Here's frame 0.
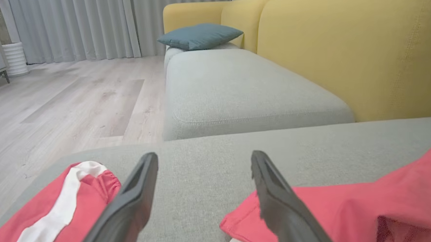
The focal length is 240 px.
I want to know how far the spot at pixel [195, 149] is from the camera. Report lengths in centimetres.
43.5
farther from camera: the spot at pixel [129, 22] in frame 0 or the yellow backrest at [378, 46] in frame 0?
spot at pixel [129, 22] in frame 0
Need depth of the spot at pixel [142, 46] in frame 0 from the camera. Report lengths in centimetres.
361.4
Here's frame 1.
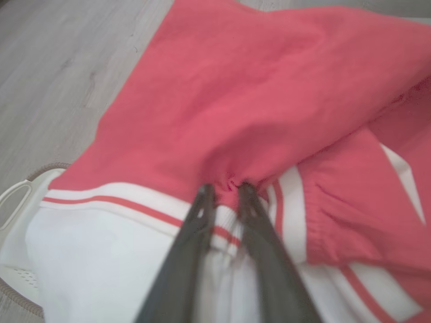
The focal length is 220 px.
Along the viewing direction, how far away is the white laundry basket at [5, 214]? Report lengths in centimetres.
43.9
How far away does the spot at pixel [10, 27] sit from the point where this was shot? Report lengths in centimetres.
121.5
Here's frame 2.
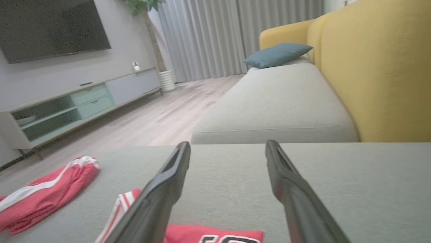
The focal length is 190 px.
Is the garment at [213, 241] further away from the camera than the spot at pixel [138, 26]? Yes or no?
No
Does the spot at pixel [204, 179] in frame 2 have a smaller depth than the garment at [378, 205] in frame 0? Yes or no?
No
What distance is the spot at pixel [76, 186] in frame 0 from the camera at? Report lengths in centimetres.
27.0
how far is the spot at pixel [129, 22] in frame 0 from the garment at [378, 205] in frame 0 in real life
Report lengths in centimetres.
380.0
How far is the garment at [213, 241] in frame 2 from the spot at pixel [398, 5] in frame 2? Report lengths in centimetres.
56.7
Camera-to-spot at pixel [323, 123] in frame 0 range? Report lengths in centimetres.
69.5
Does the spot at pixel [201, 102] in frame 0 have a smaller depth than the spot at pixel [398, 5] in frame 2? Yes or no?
No
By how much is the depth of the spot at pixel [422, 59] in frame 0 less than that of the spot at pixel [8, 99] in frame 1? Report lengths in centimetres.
27.3
